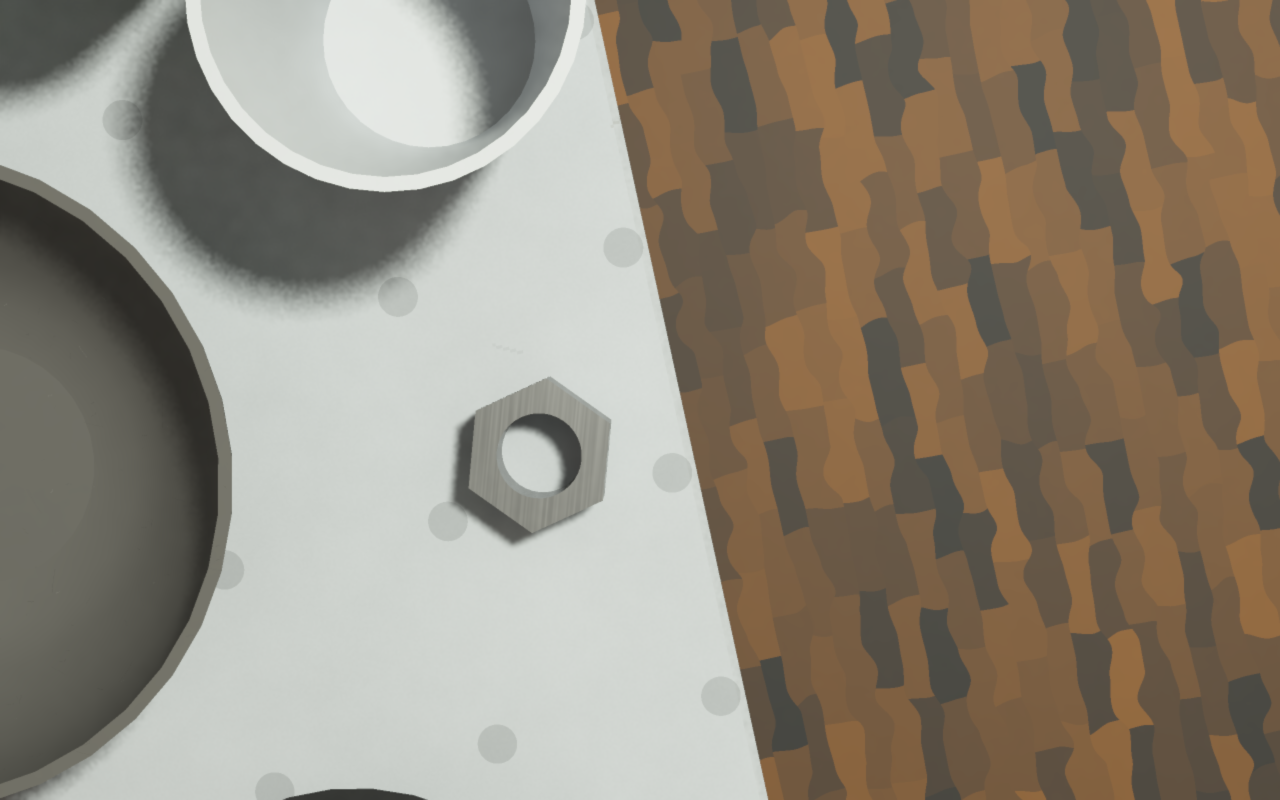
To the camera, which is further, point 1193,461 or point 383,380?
point 1193,461

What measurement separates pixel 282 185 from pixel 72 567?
107 millimetres

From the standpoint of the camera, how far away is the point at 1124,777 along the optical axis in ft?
4.229

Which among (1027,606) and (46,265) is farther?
(1027,606)

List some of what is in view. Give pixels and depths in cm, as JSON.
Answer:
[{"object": "nut", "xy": [520, 498], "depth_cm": 49.6}]

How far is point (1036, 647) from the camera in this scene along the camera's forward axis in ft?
4.220

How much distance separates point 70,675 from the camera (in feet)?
1.623

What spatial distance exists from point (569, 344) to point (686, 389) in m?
0.772

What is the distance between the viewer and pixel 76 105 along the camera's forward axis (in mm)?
510

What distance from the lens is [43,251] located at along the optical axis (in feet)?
1.608

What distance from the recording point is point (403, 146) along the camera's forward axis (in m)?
0.499

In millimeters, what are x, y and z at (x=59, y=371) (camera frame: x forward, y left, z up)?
(508, 141, 7)

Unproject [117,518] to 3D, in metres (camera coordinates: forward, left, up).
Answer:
(0.508, 0.127, -0.029)

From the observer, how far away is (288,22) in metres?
0.479

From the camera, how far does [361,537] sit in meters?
0.514

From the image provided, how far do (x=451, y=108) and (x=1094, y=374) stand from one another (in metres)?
0.841

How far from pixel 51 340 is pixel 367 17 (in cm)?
11.0

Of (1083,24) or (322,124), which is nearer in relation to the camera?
(322,124)
